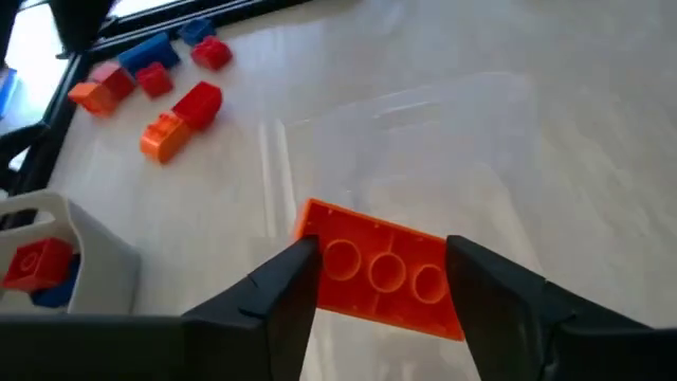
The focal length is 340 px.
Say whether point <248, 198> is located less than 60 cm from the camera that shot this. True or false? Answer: True.
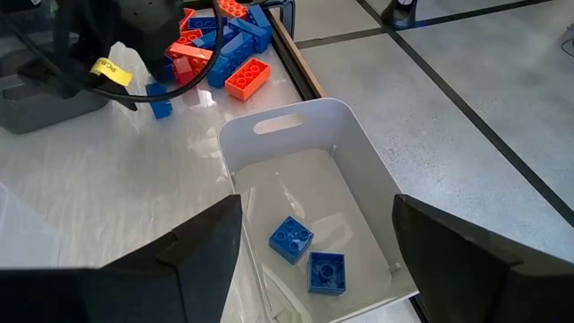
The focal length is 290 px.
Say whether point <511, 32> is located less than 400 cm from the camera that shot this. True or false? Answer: True.
